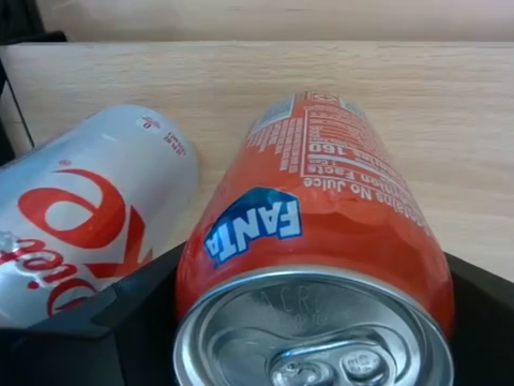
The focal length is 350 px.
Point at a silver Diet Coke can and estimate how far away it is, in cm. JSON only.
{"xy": [57, 232], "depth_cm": 9.5}
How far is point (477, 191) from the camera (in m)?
0.177
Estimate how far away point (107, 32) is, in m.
0.204
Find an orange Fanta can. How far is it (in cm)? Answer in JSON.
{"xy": [318, 232], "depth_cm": 6.4}
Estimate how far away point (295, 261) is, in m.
0.062
